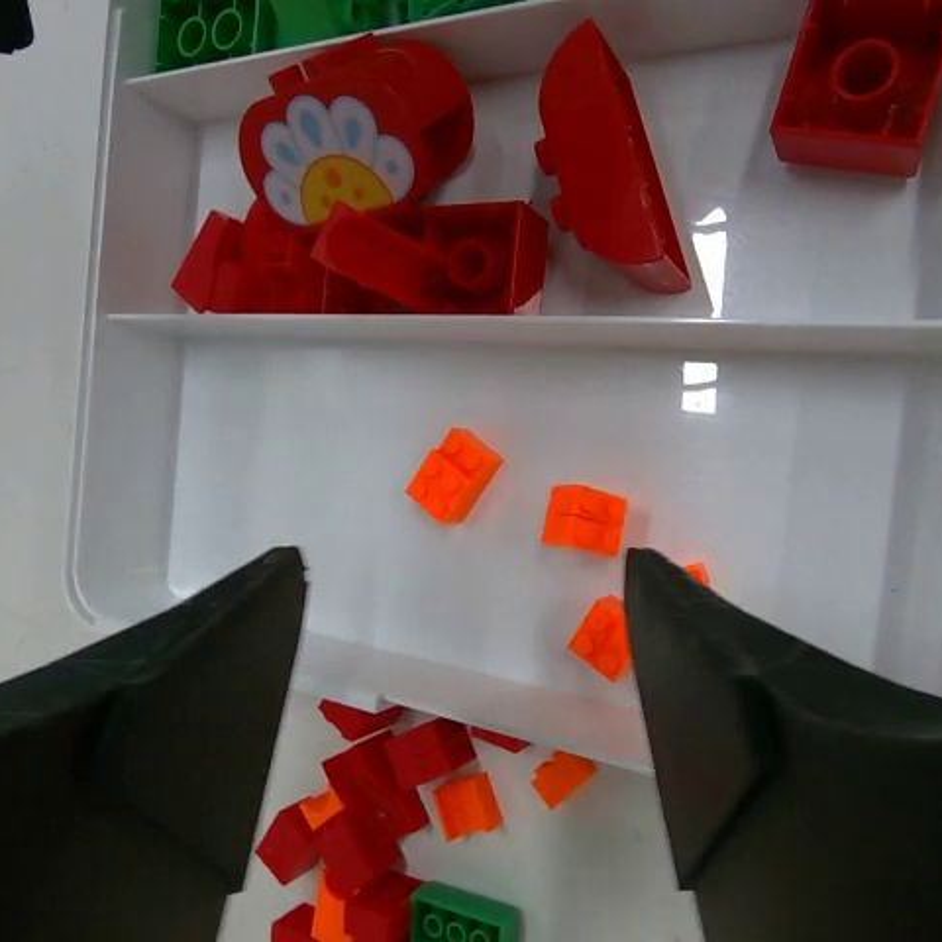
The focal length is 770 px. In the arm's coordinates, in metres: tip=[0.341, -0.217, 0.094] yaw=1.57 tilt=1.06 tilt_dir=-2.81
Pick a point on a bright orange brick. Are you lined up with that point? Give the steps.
Bright orange brick: pixel (468, 803)
Spot straight below the gripper: (588, 558)
Error right in the image ≈ -0.043 m
Error up in the image ≈ -0.073 m
Image right, in the arm's axes = (cos(yaw), sin(yaw)) = (cos(1.57), sin(1.57)) = (0.001, 1.000)
Image up, in the arm's axes = (-sin(yaw), cos(yaw)) = (-1.000, 0.001)
Move = error right * image right + error up * image up = -0.043 * (0.001, 1.000) + (-0.073) * (-1.000, 0.001) = (0.073, -0.043) m
Target = tip + move = (0.341, -0.217) + (0.073, -0.043) = (0.414, -0.260) m
Length of the move = sqrt(0.073^2 + (-0.043)^2) = 0.085 m
Lined up (within 0.02 m)? 0.085 >= 0.02, so no
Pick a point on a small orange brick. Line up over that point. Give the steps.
Small orange brick: pixel (597, 642)
Spot straight below the gripper: (588, 558)
Error right in the image ≈ 0.001 m
Error up in the image ≈ -0.022 m
Image right, in the arm's axes = (cos(yaw), sin(yaw)) = (cos(1.57), sin(1.57)) = (0.001, 1.000)
Image up, in the arm's axes = (-sin(yaw), cos(yaw)) = (-1.000, 0.001)
Move = error right * image right + error up * image up = 0.001 * (0.001, 1.000) + (-0.022) * (-1.000, 0.001) = (0.022, 0.001) m
Target = tip + move = (0.341, -0.217) + (0.022, 0.001) = (0.363, -0.216) m
Length of the move = sqrt(0.022^2 + 0.001^2) = 0.022 m
Lined up already (within 0.02 m)? 0.022 >= 0.02, so no
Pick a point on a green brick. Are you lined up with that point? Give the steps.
Green brick: pixel (450, 913)
Spot straight below the gripper: (588, 558)
Error right in the image ≈ -0.049 m
Error up in the image ≈ -0.106 m
Image right, in the arm's axes = (cos(yaw), sin(yaw)) = (cos(1.57), sin(1.57)) = (0.001, 1.000)
Image up, in the arm's axes = (-sin(yaw), cos(yaw)) = (-1.000, 0.001)
Move = error right * image right + error up * image up = -0.049 * (0.001, 1.000) + (-0.106) * (-1.000, 0.001) = (0.106, -0.049) m
Target = tip + move = (0.341, -0.217) + (0.106, -0.049) = (0.447, -0.266) m
Length of the move = sqrt(0.106^2 + (-0.049)^2) = 0.117 m
Lined up (within 0.02 m)? 0.117 >= 0.02, so no
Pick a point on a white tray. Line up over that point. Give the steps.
White tray: pixel (793, 420)
Spot straight below the gripper: (588, 558)
Error right in the image ≈ 0.052 m
Error up in the image ≈ 0.035 m
Image right, in the arm's axes = (cos(yaw), sin(yaw)) = (cos(1.57), sin(1.57)) = (0.001, 1.000)
Image up, in the arm's axes = (-sin(yaw), cos(yaw)) = (-1.000, 0.001)
Move = error right * image right + error up * image up = 0.052 * (0.001, 1.000) + 0.035 * (-1.000, 0.001) = (-0.035, 0.052) m
Target = tip + move = (0.341, -0.217) + (-0.035, 0.052) = (0.306, -0.165) m
Length of the move = sqrt((-0.035)^2 + 0.052^2) = 0.063 m
Lined up already (within 0.02 m)? 0.063 >= 0.02, so no
